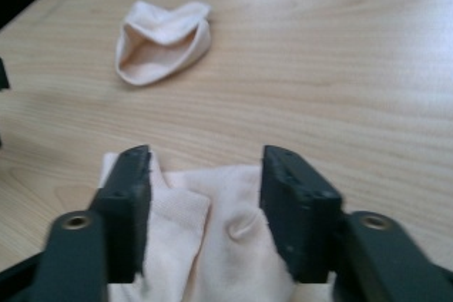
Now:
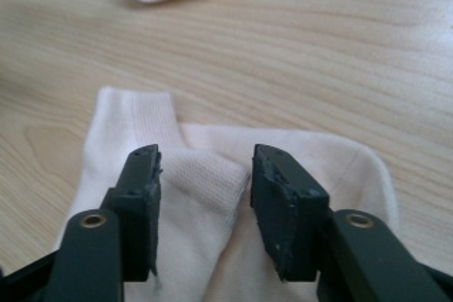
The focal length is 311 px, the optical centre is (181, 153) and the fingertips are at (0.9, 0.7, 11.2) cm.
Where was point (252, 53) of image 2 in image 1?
[218, 115]
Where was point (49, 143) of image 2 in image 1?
[74, 197]
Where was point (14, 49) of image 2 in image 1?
[43, 129]
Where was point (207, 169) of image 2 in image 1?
[181, 200]
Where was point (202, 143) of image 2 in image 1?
[179, 184]
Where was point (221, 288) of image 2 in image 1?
[198, 290]
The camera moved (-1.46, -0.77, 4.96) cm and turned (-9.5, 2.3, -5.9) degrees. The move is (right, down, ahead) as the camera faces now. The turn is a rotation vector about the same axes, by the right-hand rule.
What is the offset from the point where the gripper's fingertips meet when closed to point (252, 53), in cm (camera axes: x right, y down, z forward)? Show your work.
In image 1: (218, 115)
Lens distortion: small
Corrected for the turn = (218, 115) rotated by (9.5, -2.3, 5.9) degrees = (213, 65)
Parallax in x = 213 − 252 = -39 px
Pixels from centre = 213 − 181 = 32 px
Depth = (focal length × move right − pixels from centre × move ahead) / parallax = (311 × (-1.46) − 32 × 4.96) / (-39) = (-454.06 − 158.72) / (-39) = -612.78 / (-39) = 15.7 cm
Right of the camera = (x − centre x) × depth / focal length = (252 − 181) × 15.7 / 311 = 3.6 cm
Down from the camera = (y − centre y) × depth / focal length = (53 − 153) × 15.7 / 311 = -5.0 cm
Offset = (right, down, depth) − fingertips = (3.6, -5.0, 15.7) − (0.9, 0.7, 11.2) = (2.7, -5.7, 4.5) cm
Would closing now pinch that exact spot? no
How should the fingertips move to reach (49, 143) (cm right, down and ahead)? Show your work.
In image 1: (74, 197)
Lens distortion: small, but the parallax is too slight for a reliable depth
Estimated depth ≈ 15.4 cm
Right of the camera = (x − centre x) × depth / focal length = (49 − 181) × 15.4 / 311 = -6.5 cm
Down from the camera = (y − centre y) × depth / focal length = (143 − 153) × 15.4 / 311 = -0.5 cm
Offset = (right, down, depth) − fingertips = (-6.5, -0.5, 15.4) − (0.9, 0.7, 11.2) = (-7.4, -1.2, 4.2) cm
Would closing now pinch that exact spot? no
